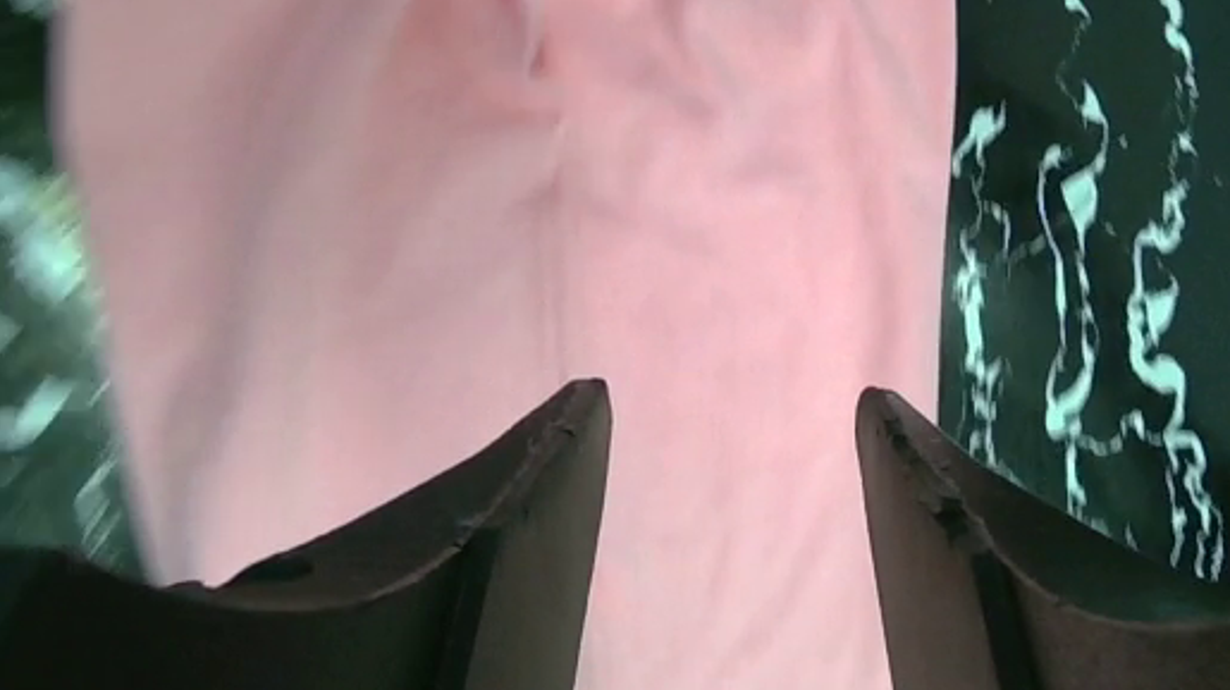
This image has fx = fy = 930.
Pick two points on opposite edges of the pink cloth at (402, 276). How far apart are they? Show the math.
Real size ≈ 21.0 cm
Endpoints: (101, 276), (937, 276)
Size in the image = 937 - 101 = 836 px
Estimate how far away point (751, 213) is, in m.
0.24
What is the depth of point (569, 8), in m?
0.21
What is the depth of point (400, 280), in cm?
21.4
